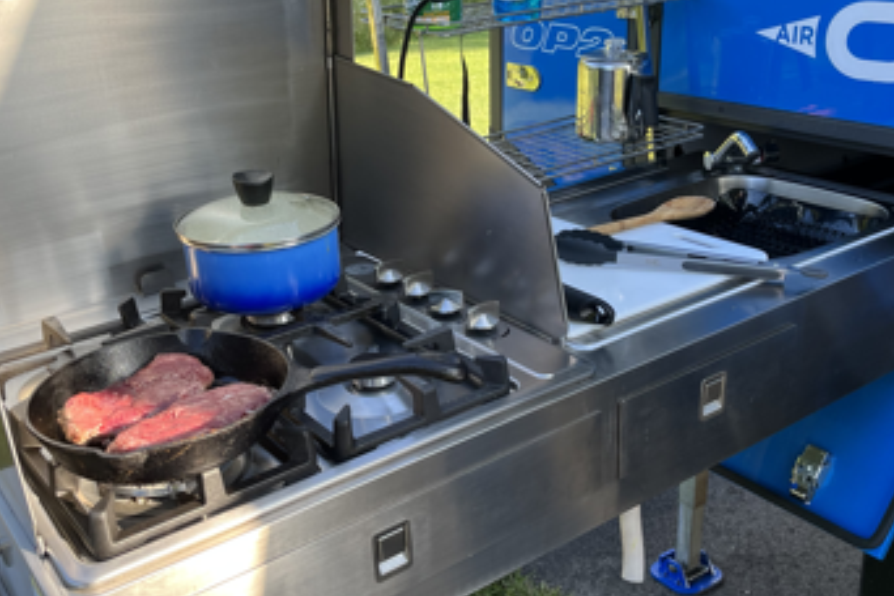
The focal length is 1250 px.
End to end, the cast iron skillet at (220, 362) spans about 0.42 m.
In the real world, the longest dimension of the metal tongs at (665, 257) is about 0.33 m.
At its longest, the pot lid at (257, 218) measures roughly 0.18 m.
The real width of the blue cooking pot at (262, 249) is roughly 0.16 m.
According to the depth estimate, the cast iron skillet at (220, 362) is 1.26 m from the camera.
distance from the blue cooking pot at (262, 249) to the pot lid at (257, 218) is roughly 0.06 m
